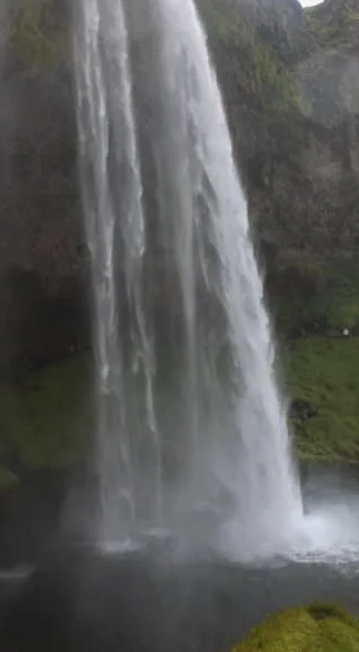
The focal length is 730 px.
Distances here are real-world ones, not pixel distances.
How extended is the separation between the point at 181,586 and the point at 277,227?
3184 centimetres

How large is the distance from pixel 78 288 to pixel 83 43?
535 inches

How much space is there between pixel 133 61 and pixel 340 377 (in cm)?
2487

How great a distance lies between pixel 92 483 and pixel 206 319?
1021 centimetres

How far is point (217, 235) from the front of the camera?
1436 inches

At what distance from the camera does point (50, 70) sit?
31.0m

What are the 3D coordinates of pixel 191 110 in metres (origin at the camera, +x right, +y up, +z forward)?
(0.61, 10.66, 35.86)

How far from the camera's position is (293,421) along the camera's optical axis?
145ft

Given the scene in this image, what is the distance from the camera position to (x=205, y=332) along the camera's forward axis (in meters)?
39.3

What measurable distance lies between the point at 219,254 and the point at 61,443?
13273 mm

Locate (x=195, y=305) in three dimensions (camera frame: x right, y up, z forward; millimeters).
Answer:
(803, 1071, 37872)

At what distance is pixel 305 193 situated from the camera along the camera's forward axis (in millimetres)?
50199

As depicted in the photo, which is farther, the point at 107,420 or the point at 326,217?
the point at 326,217

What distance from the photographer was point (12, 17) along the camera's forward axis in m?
29.8

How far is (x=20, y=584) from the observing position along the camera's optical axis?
22813 millimetres

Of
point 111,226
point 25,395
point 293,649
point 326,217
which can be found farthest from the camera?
point 326,217

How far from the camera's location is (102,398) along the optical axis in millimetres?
35142

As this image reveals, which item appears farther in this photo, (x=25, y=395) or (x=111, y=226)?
(x=25, y=395)

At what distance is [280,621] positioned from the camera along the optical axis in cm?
1512

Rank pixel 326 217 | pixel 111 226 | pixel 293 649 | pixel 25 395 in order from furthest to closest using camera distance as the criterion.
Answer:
pixel 326 217 > pixel 25 395 > pixel 111 226 > pixel 293 649

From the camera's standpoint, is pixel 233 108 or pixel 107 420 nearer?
pixel 107 420

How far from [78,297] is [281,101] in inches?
720

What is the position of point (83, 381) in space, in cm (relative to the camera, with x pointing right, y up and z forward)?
(-554, -317, 4266)
